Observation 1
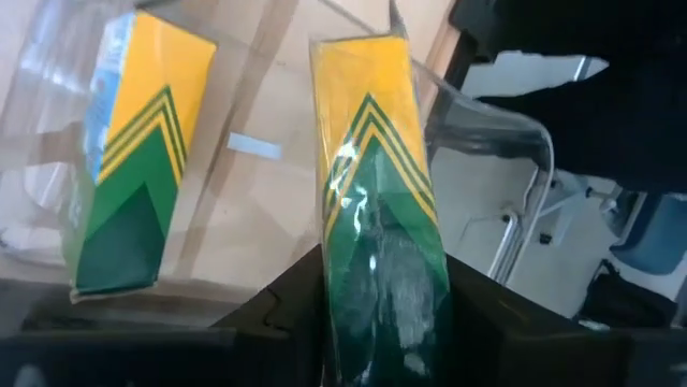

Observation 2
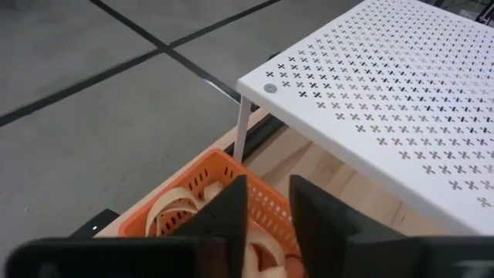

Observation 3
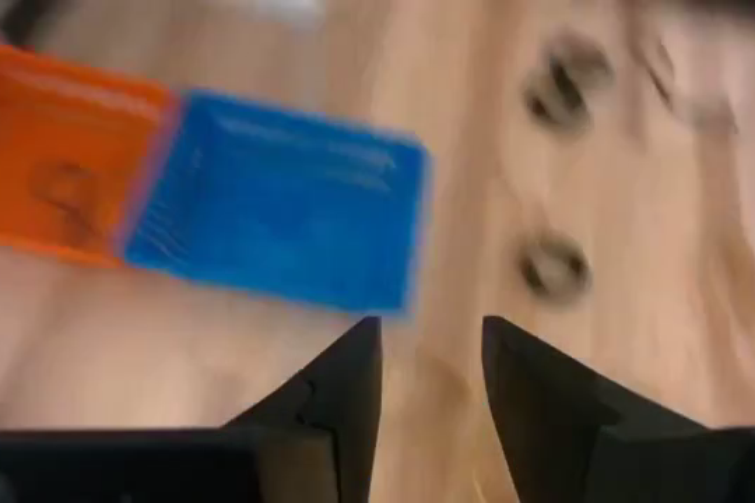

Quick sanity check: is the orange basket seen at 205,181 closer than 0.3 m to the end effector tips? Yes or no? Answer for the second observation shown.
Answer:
Yes
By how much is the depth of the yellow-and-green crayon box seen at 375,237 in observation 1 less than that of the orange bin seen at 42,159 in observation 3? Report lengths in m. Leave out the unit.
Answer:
0.219
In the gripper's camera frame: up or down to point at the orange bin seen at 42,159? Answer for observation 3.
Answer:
up
